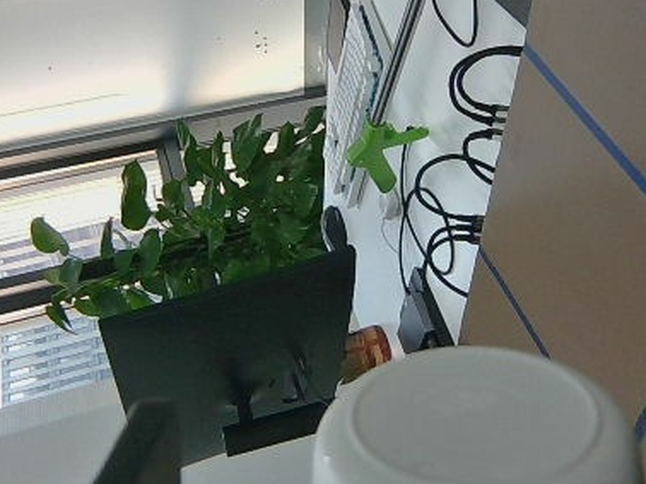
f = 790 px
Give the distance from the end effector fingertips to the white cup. About 1.0 cm straight-line.
